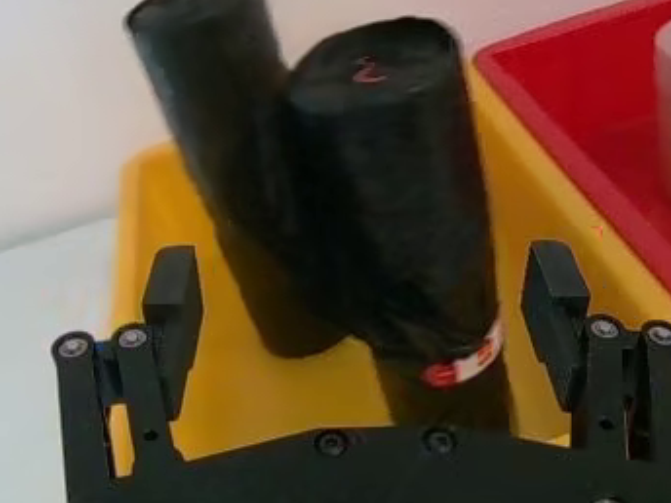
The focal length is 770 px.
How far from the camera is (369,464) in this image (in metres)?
0.116

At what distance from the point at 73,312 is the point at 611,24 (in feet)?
1.021

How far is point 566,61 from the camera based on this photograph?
0.389 metres

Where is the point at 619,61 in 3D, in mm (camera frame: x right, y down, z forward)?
(150, -100, 394)

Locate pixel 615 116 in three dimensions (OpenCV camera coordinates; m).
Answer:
(0.152, -0.074, 0.409)

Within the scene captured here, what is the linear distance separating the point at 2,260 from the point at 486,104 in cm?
28.2

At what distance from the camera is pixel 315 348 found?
0.331 metres

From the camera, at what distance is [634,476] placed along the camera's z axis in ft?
0.374

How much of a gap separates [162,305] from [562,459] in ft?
0.273

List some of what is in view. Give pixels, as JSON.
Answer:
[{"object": "garbage bag", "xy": [393, 197]}, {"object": "yellow tray", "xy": [151, 205]}]

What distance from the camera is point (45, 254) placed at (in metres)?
0.434

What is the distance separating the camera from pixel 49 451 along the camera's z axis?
0.331 metres

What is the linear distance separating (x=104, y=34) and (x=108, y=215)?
110 mm

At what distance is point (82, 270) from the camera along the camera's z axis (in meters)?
0.416

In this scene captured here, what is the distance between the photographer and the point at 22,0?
1.262ft
